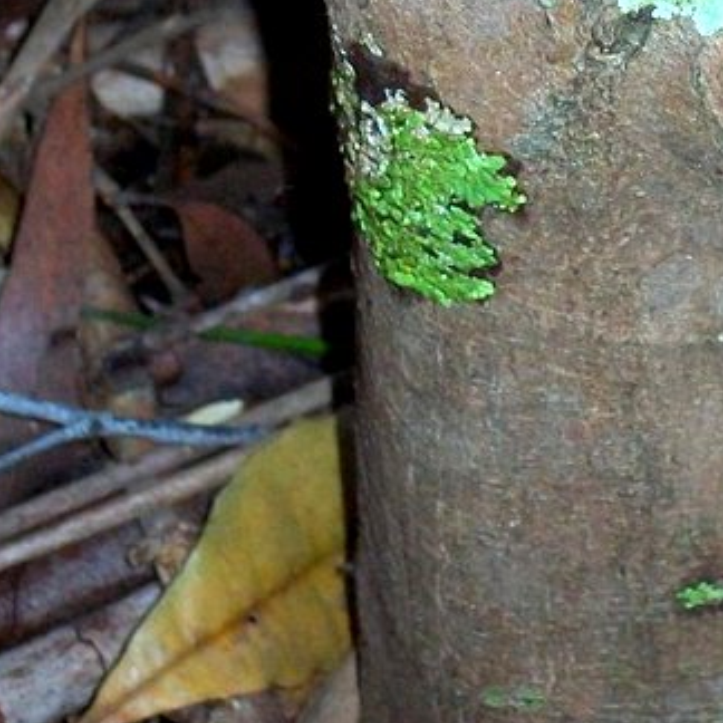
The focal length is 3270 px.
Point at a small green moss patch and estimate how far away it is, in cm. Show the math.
Position in the image: (422, 190)
Opposite edges: (346, 61), (476, 297)
Size in pixels = sqrt((476 - 346)**2 + (297 - 61)**2) = 269 px
Actual size ~ 4.2 cm
Distance from the camera = focal length * actual size / size in pixels = 3270 * 4.2 / 269 = 51.1 cm
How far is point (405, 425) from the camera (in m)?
0.546
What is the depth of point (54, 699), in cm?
65.5
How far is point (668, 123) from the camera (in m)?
0.471
